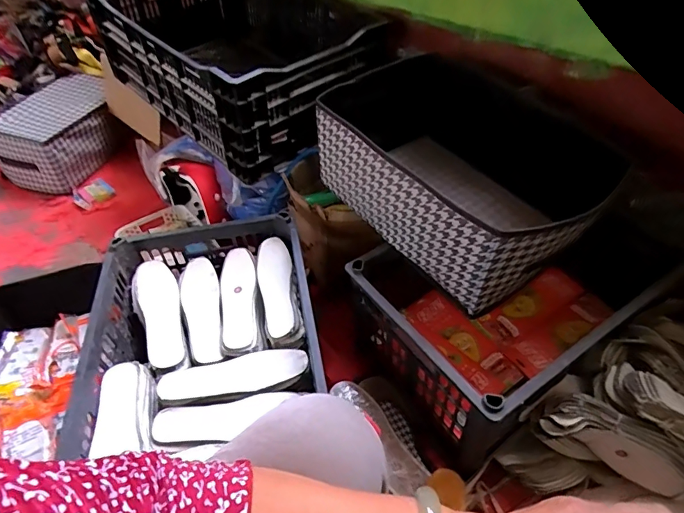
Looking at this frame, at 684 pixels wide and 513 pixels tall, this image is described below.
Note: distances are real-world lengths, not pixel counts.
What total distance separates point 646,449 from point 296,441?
22.68 inches

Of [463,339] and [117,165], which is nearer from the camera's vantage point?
[463,339]

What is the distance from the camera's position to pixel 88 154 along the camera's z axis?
1490 mm

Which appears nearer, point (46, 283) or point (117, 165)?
point (46, 283)

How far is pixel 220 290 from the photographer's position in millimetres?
827

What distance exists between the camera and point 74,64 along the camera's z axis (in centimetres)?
168.5

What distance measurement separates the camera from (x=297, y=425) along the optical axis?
0.362 m

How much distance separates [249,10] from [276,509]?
55.51 inches

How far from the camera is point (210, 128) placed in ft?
3.237

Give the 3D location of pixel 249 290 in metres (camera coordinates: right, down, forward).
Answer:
(-0.170, 0.062, 0.824)

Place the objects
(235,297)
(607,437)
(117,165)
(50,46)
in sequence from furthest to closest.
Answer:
(50,46), (117,165), (235,297), (607,437)

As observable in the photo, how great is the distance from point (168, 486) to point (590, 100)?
86.8 centimetres

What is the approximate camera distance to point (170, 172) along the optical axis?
46.64 inches

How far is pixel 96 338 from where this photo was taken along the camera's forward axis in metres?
0.684

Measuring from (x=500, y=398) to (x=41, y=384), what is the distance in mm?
870

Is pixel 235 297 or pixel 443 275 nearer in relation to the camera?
pixel 443 275

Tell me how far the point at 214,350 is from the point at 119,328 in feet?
0.649

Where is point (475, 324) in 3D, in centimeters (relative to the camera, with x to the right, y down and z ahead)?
(26.5, 13.5, 89.0)

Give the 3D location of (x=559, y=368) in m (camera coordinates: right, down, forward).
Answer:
(0.295, 0.151, 0.606)

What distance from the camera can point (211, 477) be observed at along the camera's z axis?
297 millimetres

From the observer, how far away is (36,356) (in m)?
0.943

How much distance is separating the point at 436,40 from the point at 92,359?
2.895 feet

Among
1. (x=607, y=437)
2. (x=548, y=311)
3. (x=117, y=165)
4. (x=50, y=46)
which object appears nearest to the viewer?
(x=607, y=437)
